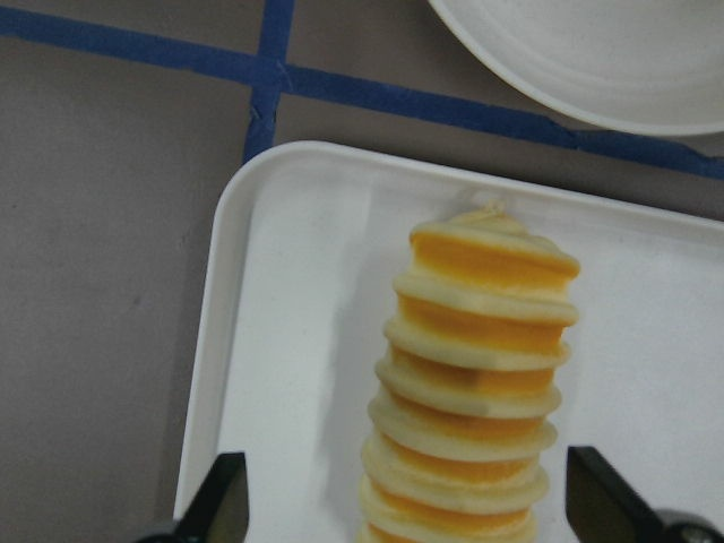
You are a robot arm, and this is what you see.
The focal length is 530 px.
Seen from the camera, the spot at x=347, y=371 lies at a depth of 20.8 cm.
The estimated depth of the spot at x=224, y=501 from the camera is 12.2 cm.
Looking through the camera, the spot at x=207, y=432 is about 20.9 cm away.
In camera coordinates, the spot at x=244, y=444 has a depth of 21.4 cm.
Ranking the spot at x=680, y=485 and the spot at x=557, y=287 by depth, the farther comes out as the spot at x=680, y=485.
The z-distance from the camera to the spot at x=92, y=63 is 18.5 cm.
